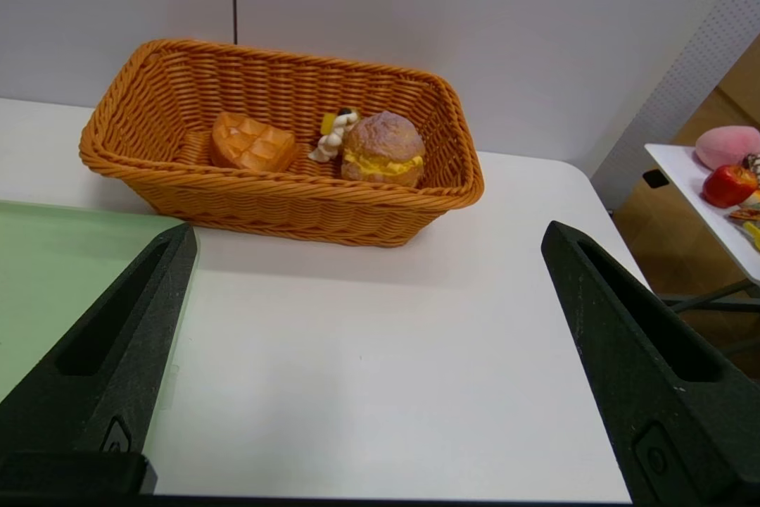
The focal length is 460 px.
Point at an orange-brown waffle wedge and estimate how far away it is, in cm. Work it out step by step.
Position in the image: (254, 146)
Edge pixels: (212, 138), (294, 146)
Apparent size = √((294 - 212)² + (146 - 138)²) = 82 px
Physical size ≈ 7.3 cm
Distance from the camera = focal length · physical size / apparent size = 460 · 7.3 / 82 = 41.0 cm
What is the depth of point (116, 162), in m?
0.31
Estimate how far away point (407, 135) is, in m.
0.39
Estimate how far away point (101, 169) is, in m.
0.31
